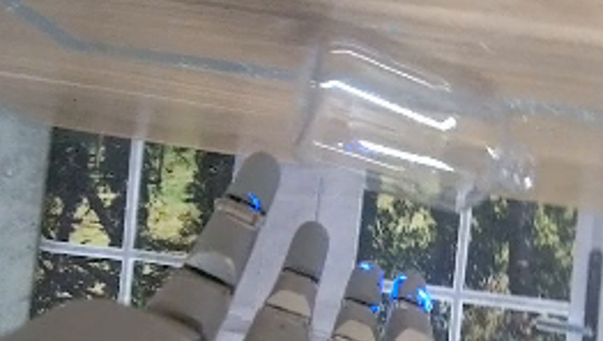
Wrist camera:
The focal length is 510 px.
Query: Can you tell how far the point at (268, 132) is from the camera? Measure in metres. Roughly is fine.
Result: Looks like 0.49 metres.
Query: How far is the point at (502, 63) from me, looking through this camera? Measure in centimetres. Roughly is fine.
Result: It's about 27 centimetres away.
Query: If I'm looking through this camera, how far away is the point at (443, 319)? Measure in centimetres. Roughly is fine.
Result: Somewhere near 52 centimetres.
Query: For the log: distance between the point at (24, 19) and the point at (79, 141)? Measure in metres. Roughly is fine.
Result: About 0.33 metres.
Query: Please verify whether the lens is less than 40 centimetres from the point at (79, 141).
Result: No.
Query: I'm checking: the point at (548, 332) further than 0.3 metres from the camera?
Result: Yes.
